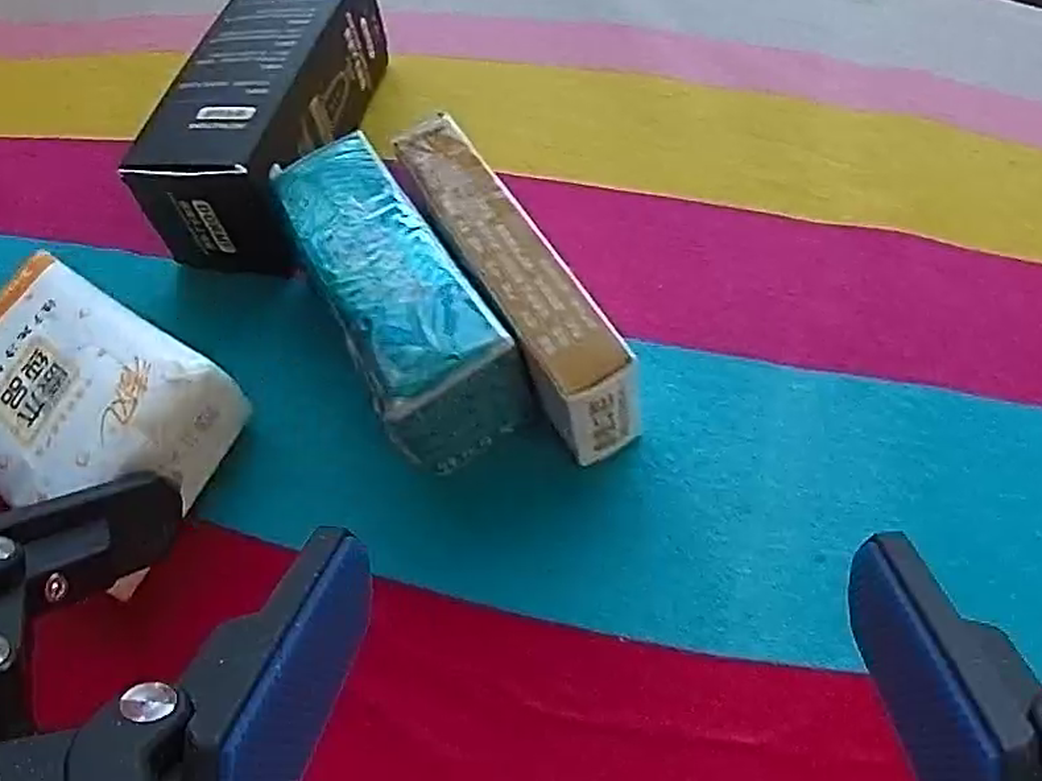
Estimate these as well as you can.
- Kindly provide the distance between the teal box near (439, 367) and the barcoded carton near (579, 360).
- 2.5 cm
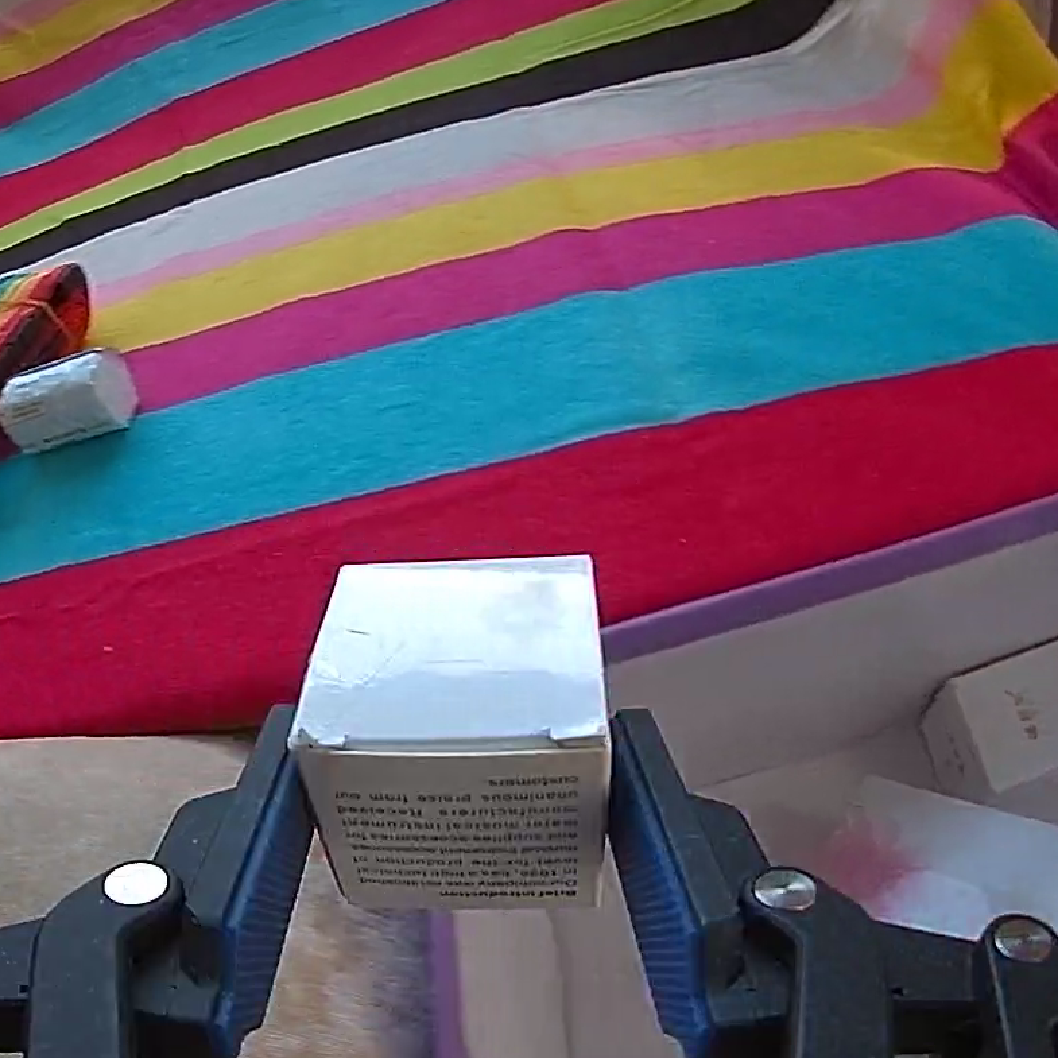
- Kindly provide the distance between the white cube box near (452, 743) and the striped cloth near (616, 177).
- 27.8 cm
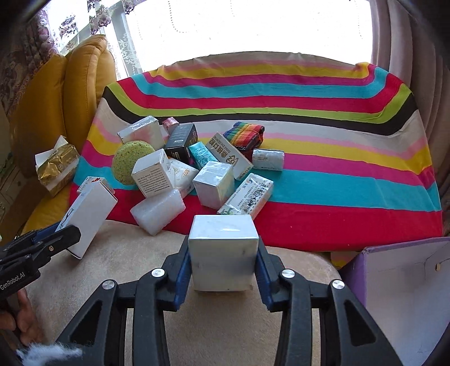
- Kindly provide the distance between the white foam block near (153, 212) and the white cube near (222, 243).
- 11.5 cm
